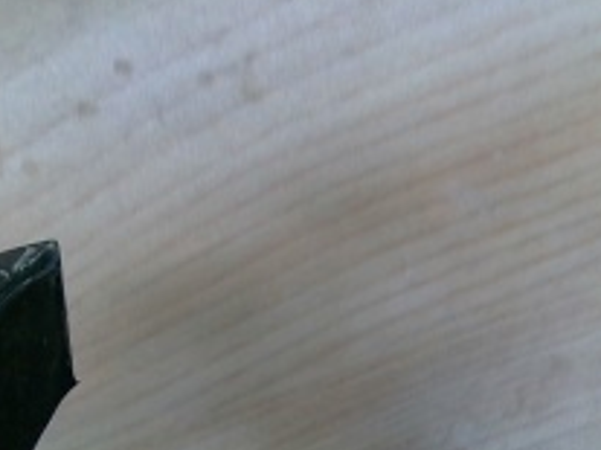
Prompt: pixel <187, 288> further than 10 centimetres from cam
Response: Yes

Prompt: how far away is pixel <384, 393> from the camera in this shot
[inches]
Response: 5.7 inches

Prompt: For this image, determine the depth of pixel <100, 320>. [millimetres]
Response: 143 millimetres

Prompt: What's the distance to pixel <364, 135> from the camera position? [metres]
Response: 0.139 metres

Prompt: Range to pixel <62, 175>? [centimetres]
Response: 13.9 centimetres

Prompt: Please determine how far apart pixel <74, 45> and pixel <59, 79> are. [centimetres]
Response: 0.8 centimetres

